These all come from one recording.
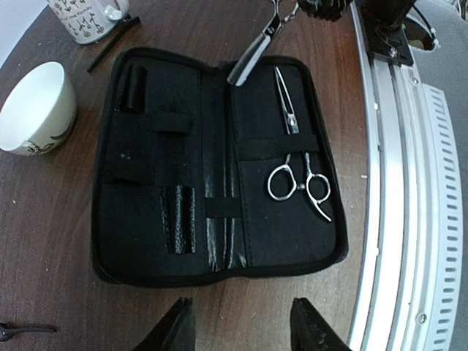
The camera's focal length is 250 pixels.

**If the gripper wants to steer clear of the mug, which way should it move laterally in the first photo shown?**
Right.

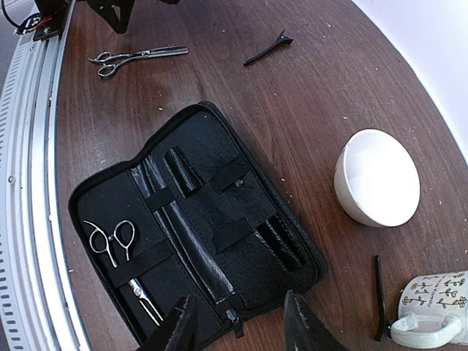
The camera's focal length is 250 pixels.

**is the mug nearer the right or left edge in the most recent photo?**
Right.

